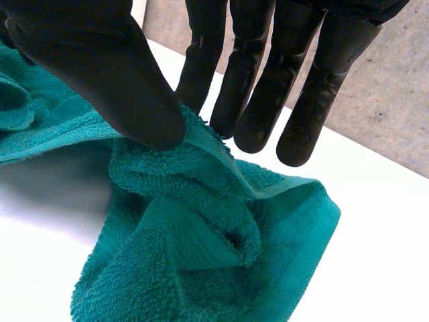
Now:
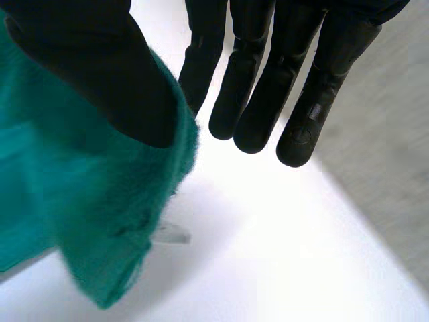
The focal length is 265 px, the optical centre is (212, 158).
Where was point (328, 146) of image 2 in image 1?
[386, 123]
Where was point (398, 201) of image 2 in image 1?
out of view
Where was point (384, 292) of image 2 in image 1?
out of view
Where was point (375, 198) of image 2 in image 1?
out of view
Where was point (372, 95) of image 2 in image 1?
[415, 52]
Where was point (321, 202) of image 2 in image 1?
[412, 182]
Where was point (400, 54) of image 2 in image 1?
out of view
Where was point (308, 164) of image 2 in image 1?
[373, 149]
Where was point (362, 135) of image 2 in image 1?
[422, 96]
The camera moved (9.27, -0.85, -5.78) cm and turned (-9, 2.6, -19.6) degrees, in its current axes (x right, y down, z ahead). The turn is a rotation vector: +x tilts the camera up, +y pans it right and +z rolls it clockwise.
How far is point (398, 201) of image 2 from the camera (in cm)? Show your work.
In image 1: out of view, so can't triangulate
Depth by eye ≈ 56.2 cm
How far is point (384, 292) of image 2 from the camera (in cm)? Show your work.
In image 1: out of view, so can't triangulate
Depth by eye ≈ 51.5 cm
